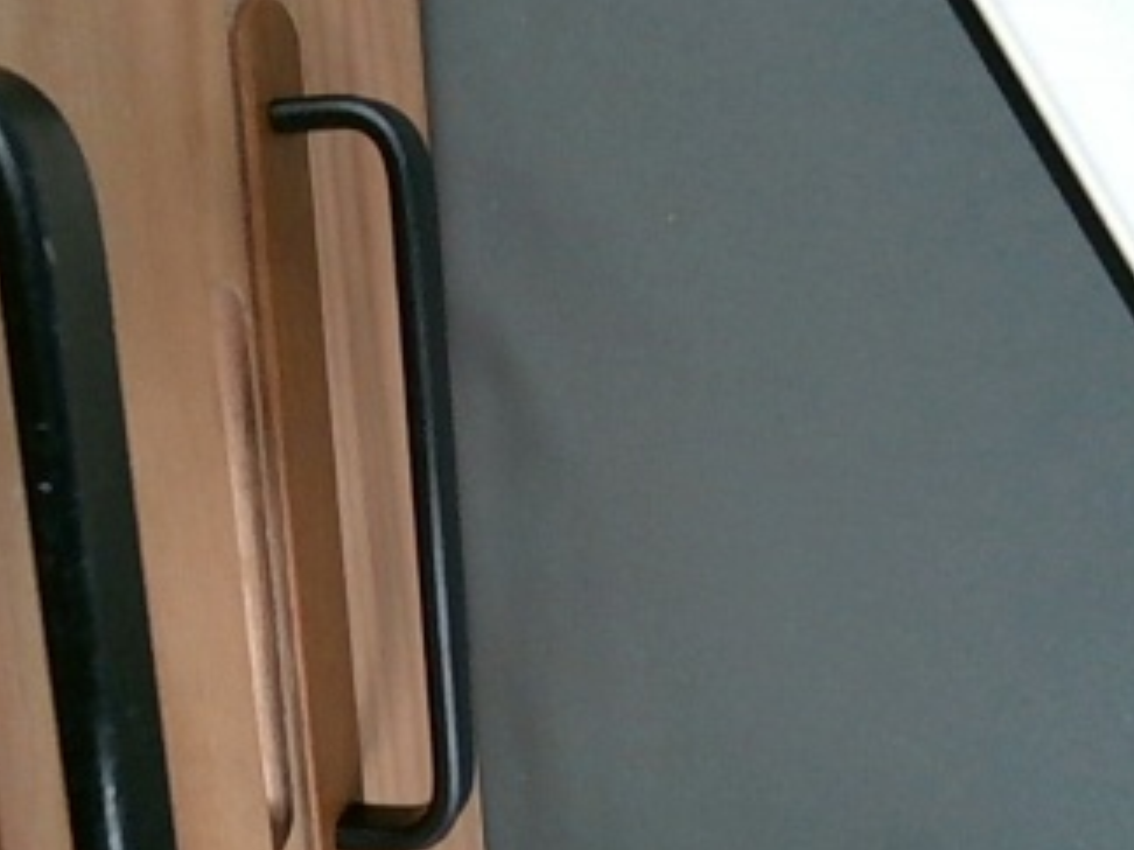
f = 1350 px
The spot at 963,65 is 0 cm above the floor.
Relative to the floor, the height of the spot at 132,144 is 20 cm.
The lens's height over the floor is 41 cm.
